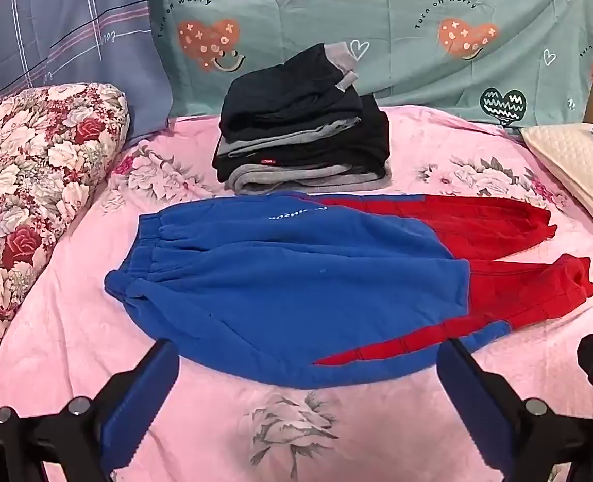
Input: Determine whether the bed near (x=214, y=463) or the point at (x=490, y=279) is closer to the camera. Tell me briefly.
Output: The bed near (x=214, y=463).
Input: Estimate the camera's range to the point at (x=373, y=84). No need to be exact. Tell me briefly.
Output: It's about 25 inches away.
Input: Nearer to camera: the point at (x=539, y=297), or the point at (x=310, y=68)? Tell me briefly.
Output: The point at (x=539, y=297) is closer to the camera.
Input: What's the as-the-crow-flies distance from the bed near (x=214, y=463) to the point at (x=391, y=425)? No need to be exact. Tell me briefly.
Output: About 6 inches apart.
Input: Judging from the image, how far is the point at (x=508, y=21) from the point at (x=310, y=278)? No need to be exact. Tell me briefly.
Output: It's about 30 inches.
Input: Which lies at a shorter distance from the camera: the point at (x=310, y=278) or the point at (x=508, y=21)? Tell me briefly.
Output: The point at (x=310, y=278) is closest.
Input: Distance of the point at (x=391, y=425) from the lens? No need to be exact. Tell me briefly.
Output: I'd say 9 inches.
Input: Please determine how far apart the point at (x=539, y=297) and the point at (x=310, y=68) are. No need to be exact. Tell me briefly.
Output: About 17 inches apart.
